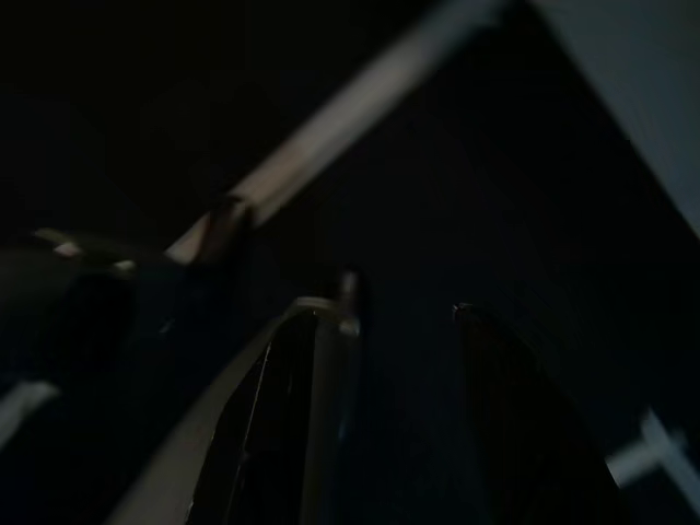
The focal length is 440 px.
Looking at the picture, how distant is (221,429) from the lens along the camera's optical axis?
69 millimetres

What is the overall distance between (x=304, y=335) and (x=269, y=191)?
52.2cm

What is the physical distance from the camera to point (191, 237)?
0.61 m

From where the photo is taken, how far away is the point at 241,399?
0.246 feet

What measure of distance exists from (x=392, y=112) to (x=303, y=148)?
0.12m

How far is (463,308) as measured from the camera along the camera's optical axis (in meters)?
0.11

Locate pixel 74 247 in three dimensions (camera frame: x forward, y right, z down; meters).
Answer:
(0.296, -0.187, -0.006)

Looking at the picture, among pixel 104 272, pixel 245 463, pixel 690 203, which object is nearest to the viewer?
pixel 245 463

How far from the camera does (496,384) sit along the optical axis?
80 millimetres

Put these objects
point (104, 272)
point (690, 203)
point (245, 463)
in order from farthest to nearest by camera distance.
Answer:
point (690, 203), point (104, 272), point (245, 463)

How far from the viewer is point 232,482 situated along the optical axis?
0.06 meters

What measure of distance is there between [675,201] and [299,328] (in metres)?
0.61

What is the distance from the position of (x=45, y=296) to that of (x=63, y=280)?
0.60 inches

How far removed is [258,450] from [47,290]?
0.858 feet

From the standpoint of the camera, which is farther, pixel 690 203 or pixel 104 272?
pixel 690 203

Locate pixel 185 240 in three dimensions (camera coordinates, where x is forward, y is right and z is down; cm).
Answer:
(60.8, -23.0, -2.2)

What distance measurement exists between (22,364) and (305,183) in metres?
0.40

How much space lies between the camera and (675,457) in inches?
22.75

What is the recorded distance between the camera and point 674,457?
57.8 centimetres

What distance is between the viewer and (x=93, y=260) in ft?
0.98

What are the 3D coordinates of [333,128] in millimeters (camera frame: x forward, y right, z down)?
(579, -24, -168)
